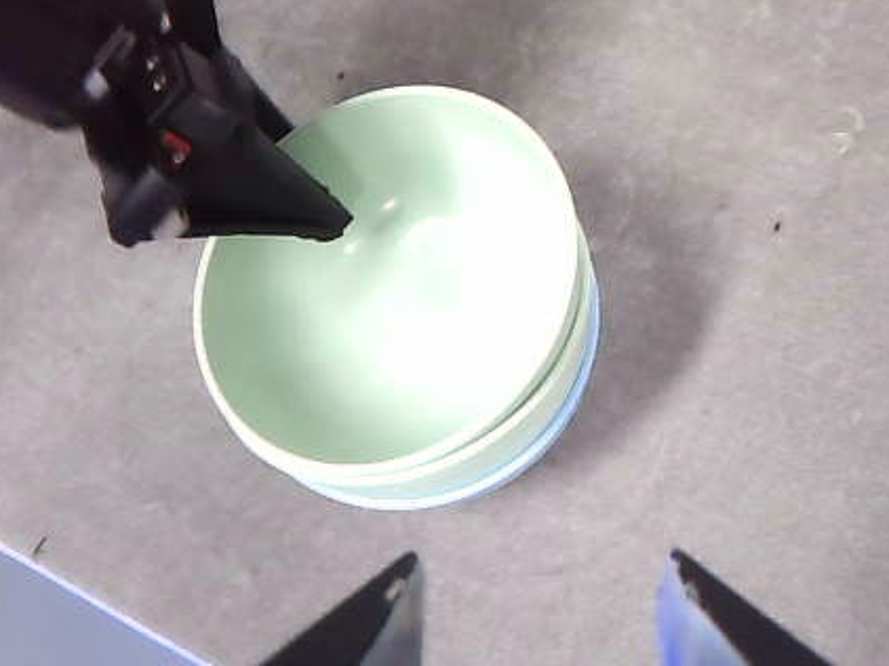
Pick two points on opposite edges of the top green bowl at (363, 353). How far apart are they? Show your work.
True span ≈ 13.8 cm
Edge pixels: (268, 457), (516, 117)
Span in the image = √((516 − 268)² + (457 − 117)²) = 421 px
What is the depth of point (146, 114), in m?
0.276
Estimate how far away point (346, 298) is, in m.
0.370
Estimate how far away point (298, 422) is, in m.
0.332
